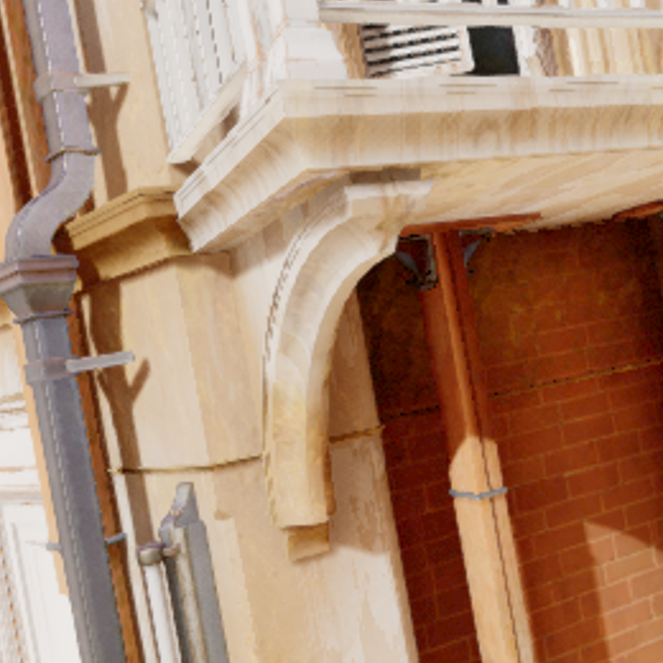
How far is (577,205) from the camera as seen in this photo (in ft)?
10.7

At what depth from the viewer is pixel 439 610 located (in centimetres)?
351

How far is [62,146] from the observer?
301 centimetres

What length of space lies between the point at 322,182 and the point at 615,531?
9.00ft

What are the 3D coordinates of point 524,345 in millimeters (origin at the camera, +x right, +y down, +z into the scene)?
(919, 73, 3833)

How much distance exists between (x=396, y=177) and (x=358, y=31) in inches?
83.4

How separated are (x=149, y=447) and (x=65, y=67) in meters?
1.44

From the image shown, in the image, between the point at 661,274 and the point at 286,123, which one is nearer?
the point at 286,123

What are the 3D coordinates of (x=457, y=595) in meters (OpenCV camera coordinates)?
(0.57, 1.17, 3.56)

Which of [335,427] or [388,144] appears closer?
[388,144]

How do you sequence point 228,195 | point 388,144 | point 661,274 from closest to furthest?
point 388,144, point 228,195, point 661,274

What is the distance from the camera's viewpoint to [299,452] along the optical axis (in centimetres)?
271

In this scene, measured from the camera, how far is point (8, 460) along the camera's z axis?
449 centimetres

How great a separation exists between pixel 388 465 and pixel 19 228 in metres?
1.73

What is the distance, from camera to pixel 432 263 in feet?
10.2

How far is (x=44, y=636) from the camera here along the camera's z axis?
15.5 feet

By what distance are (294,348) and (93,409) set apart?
1.12 metres

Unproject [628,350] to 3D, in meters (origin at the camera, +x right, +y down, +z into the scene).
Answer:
(1.51, 0.10, 4.08)

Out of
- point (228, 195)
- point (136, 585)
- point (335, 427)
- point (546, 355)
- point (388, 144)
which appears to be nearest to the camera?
point (388, 144)

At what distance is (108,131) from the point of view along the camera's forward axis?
328 centimetres

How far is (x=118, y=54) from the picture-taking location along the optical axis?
316 centimetres

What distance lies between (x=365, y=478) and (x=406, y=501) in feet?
1.83
